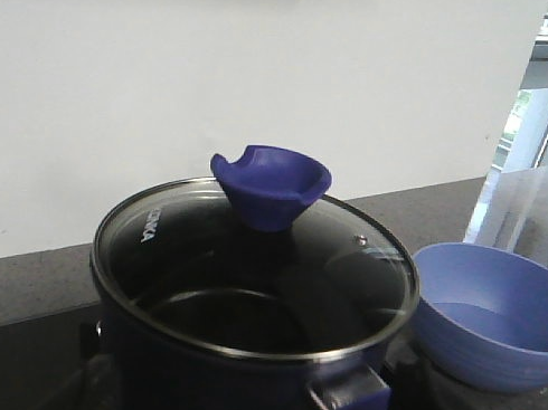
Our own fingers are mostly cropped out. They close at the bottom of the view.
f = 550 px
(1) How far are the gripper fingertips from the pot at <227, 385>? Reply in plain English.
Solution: The pot at <227, 385> is located 11.9 cm from the end effector's fingertips.
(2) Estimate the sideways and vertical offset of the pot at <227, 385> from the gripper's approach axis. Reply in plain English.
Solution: In the tool frame, pointing the fingers straight at the pot at <227, 385> calls for a shift of 1.2 cm left and 6.6 cm down.
